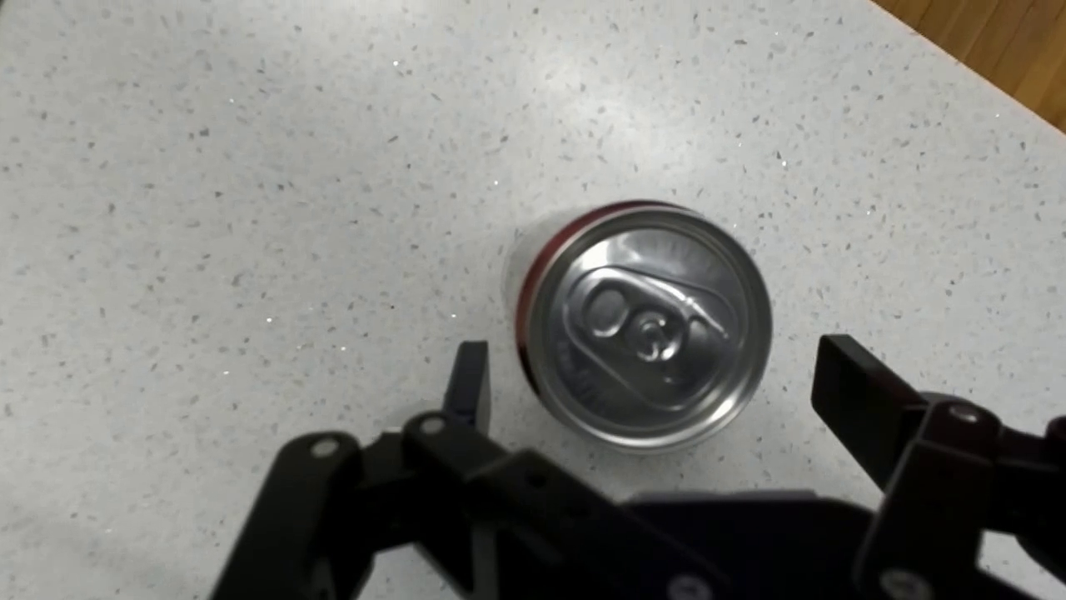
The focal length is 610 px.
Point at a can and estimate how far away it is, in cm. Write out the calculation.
Pixel: (635, 288)
Endpoints: (517, 351), (769, 301)
Size in pixels = sqrt((769 - 517)^2 + (351 - 301)^2) = 257 px
Real size ≈ 5.6 cm
Depth = focal length * real size / size in pixels = 610 * 5.6 / 257 = 13.3 cm
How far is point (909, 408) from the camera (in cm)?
12.2
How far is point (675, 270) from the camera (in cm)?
13.0
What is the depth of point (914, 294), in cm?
24.8
